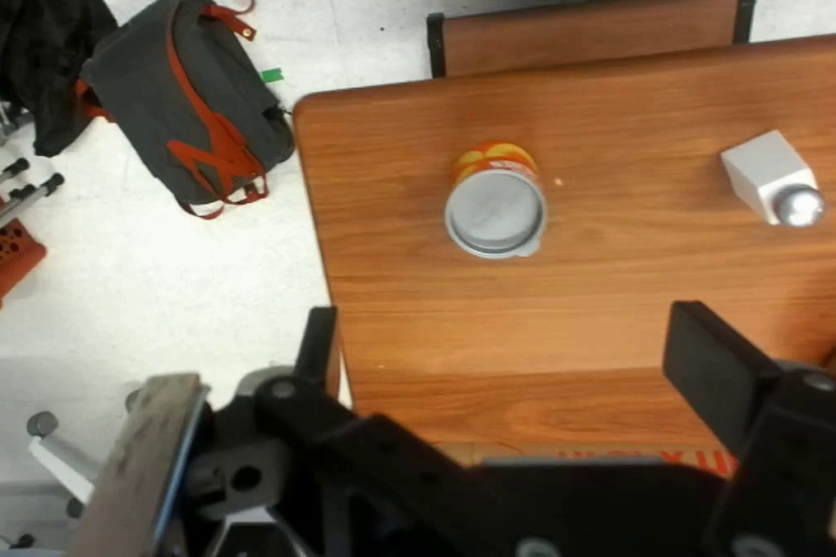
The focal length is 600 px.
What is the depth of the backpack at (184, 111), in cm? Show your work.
True size ≈ 38.1 cm
Endpoints: (153, 3), (210, 202)
Size in pixels = √((210 - 153)² + (202 - 3)²) = 207 px
Distance = focal length · true size / size in pixels = 600 · 38.1 / 207 = 110.4 cm
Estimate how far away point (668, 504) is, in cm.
9.2
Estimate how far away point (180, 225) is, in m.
1.396
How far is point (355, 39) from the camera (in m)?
1.120
